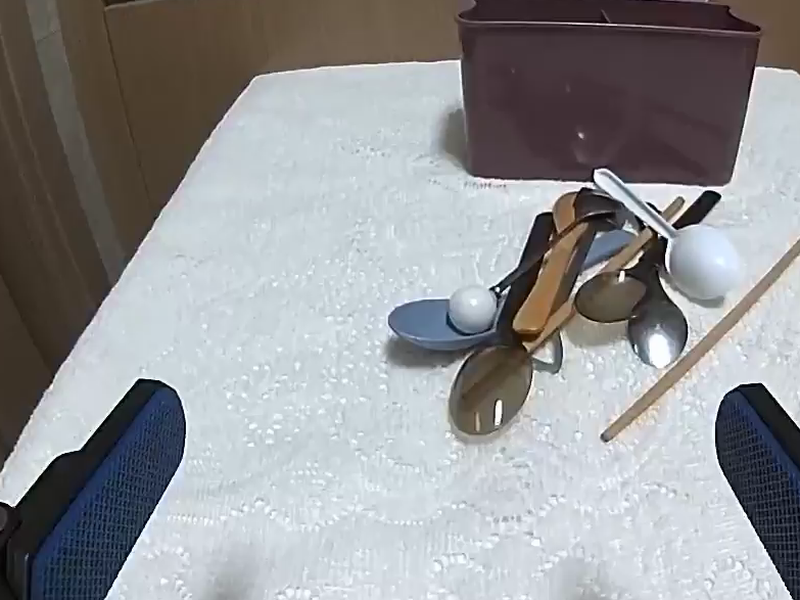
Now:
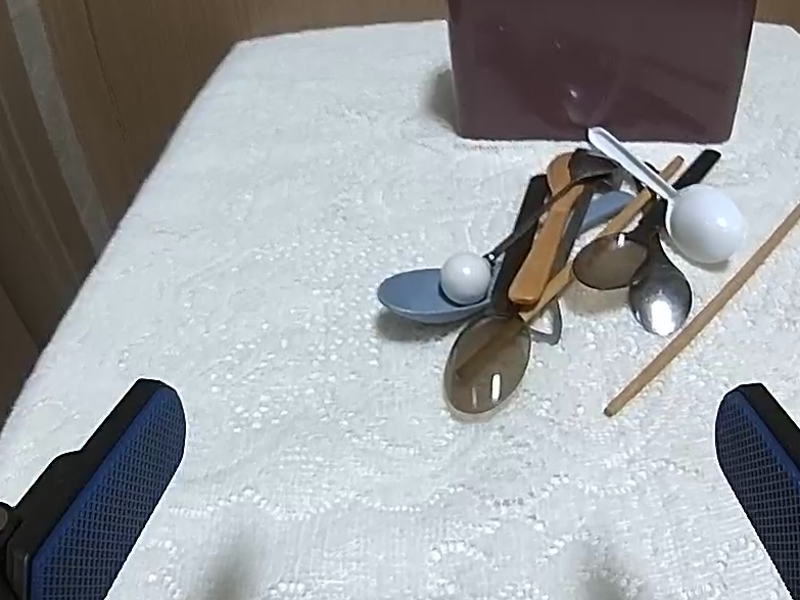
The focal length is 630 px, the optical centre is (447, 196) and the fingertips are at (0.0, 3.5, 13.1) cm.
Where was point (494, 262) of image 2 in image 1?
[499, 295]
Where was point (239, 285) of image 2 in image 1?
[255, 310]
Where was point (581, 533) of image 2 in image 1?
[576, 549]
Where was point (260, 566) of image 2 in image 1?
[268, 573]
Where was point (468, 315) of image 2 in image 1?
[474, 344]
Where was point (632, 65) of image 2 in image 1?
[638, 109]
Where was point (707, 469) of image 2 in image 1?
[697, 492]
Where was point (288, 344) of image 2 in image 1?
[301, 367]
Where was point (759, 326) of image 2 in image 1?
[752, 360]
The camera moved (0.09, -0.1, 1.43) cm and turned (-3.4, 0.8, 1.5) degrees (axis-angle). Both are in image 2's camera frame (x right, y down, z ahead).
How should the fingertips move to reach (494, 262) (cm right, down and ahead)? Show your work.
Match in image 1: (499, 295)
Lens distortion: small
Corrected for the turn = (499, 295) rotated by (3.4, -0.8, -1.5) degrees = (492, 256)
Shift in y = 256 - 262 = -6 px, too small to triangulate
Depth ≈ 27.8 cm
Right of the camera = (x - centre x) · depth / focal length = (494 - 447) · 27.8 / 630 = 2.1 cm
Down from the camera = (y - centre y) · depth / focal length = (262 - 196) · 27.8 / 630 = 2.9 cm
Offset = (right, down, depth) - fingertips = (2.1, 2.9, 27.8) - (0.0, 3.5, 13.1) = (2.1, -0.6, 14.7) cm
Between the fingers? no
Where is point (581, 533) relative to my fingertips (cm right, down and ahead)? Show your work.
Match in image 1: (576, 549)
Lens distortion: too large to triangulate
Depth ≈ 17.6 cm
Right of the camera ≈ 4.3 cm
Down from the camera ≈ 10.7 cm
Offset = (right, down, depth) - fingertips = (4.3, 10.7, 17.6) - (0.0, 3.5, 13.1) = (4.3, 7.2, 4.5) cm
Between the fingers? no
